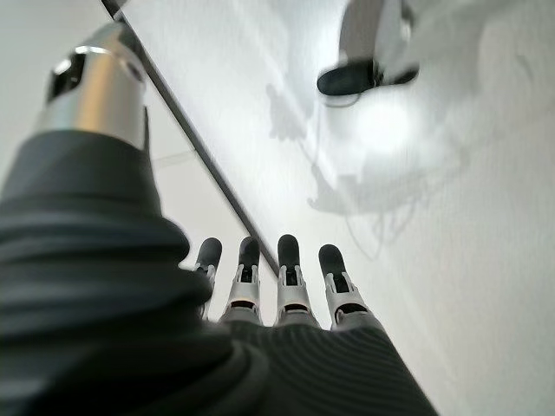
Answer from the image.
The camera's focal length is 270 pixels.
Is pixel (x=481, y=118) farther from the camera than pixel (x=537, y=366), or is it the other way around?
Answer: Pixel (x=537, y=366).
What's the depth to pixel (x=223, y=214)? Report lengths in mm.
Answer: 602mm.
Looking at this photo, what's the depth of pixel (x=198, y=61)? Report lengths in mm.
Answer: 623mm.
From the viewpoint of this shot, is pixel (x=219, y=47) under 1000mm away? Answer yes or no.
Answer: Yes.
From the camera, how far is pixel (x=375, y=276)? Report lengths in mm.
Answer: 651mm.
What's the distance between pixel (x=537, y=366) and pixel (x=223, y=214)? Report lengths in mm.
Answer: 760mm.
